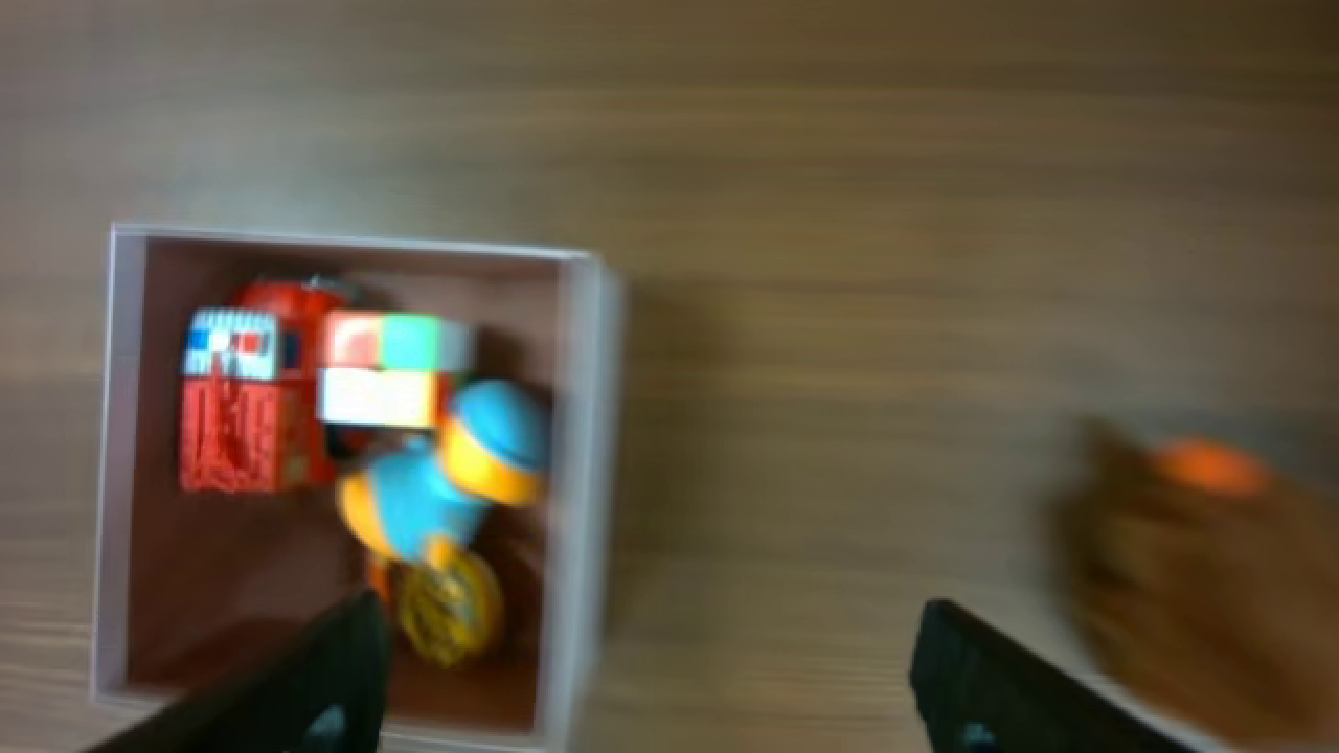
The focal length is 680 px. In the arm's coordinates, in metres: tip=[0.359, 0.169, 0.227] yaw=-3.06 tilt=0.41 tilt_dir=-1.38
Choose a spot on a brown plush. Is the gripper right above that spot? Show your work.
Brown plush: pixel (1201, 561)
Spot straight below the gripper: (687, 436)
Gap right in the image ≈ 0.212 m
Gap up in the image ≈ -0.042 m
Image right, in the arm's axes = (cos(yaw), sin(yaw)) = (cos(-3.06), sin(-3.06)) = (-0.997, -0.082)
Image up, in the arm's axes = (-sin(yaw), cos(yaw)) = (0.082, -0.997)
Move = gap right · image right + gap up · image up = 0.212 · (-0.997, -0.082) + (-0.042) · (0.082, -0.997) = (-0.215, 0.024) m
New position = tip + move = (0.359, 0.169) + (-0.215, 0.024) = (0.144, 0.193) m
Distance to move = √((-0.215)² + 0.024²) = 0.216 m
Lined up (within 0.02 m)? 0.216 ≥ 0.02, so no
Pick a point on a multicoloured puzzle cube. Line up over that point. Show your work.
Multicoloured puzzle cube: pixel (398, 356)
Spot straight below the gripper: (687, 436)
Gap right in the image ≈ -0.122 m
Gap up in the image ≈ 0.038 m
Image right, in the arm's axes = (cos(yaw), sin(yaw)) = (cos(-3.06), sin(-3.06)) = (-0.997, -0.082)
Image up, in the arm's axes = (-sin(yaw), cos(yaw)) = (0.082, -0.997)
Move = gap right · image right + gap up · image up = -0.122 · (-0.997, -0.082) + 0.038 · (0.082, -0.997) = (0.125, -0.028) m
New position = tip + move = (0.359, 0.169) + (0.125, -0.028) = (0.484, 0.141) m
Distance to move = √(0.125² + (-0.028)²) = 0.128 m
Lined up before the move (within 0.02 m)? 0.128 ≥ 0.02, so no
